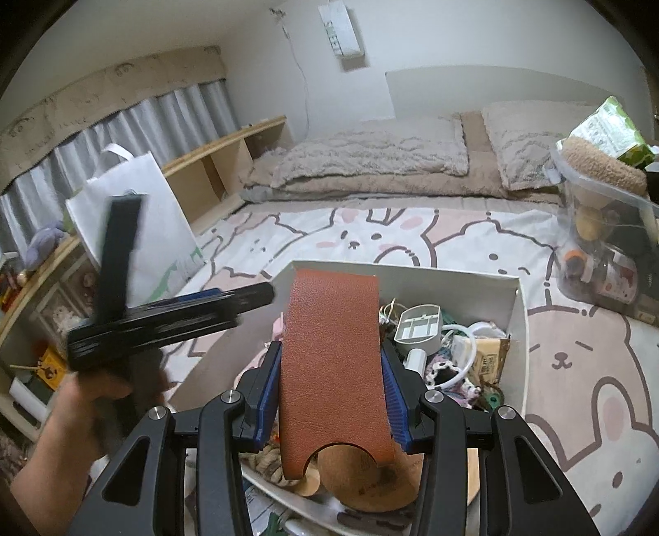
Q: Is pixel column 138, row 372 less than 70 millimetres away from where the picture was taken? Answer yes or no.
A: no
Q: what depth is pixel column 143, row 184 at
Roughly is fine. Say it as you would aloud.
A: four hundred fifty-four millimetres
Q: What is the depth value of pixel column 275, row 185? Roughly is fine. Say it as you would aloud.
A: eight hundred fifty-eight millimetres
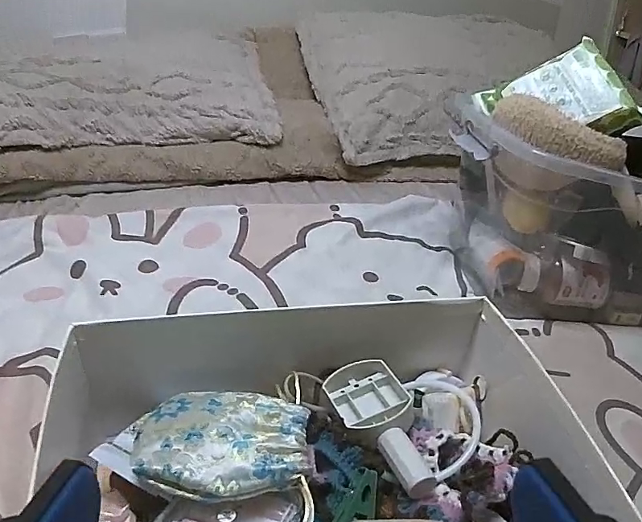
Q: Is the bunny blanket at column 146, row 271 less than 1000 millimetres away from where the picture was taken? Answer yes or no.
A: yes
Q: what depth is pixel column 132, row 76 at
Roughly is fine. Say it as you would aloud.
A: seven hundred seventy-four millimetres
Q: What is the depth value of pixel column 637, row 276? Roughly is fine. Say it as you would aloud.
A: five hundred twenty-seven millimetres
